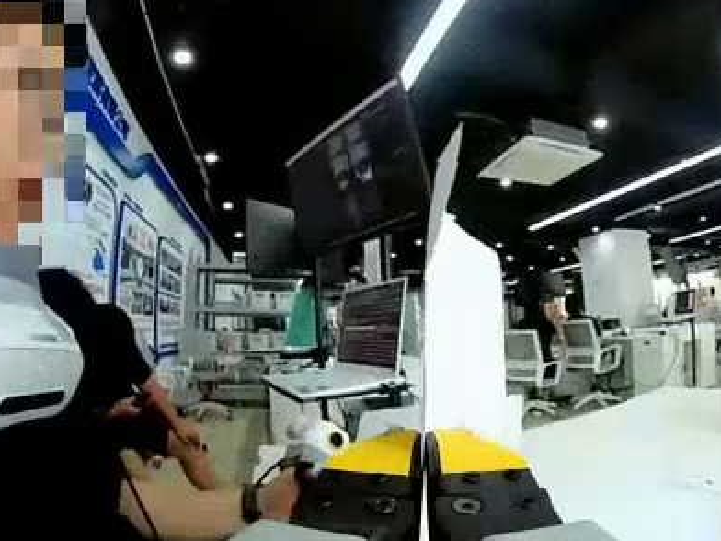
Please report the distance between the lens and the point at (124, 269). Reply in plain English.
The point at (124, 269) has a depth from the camera of 256.0 cm.
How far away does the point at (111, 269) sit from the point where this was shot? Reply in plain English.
The point at (111, 269) sits 232.2 cm from the camera.
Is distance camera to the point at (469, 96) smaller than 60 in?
no
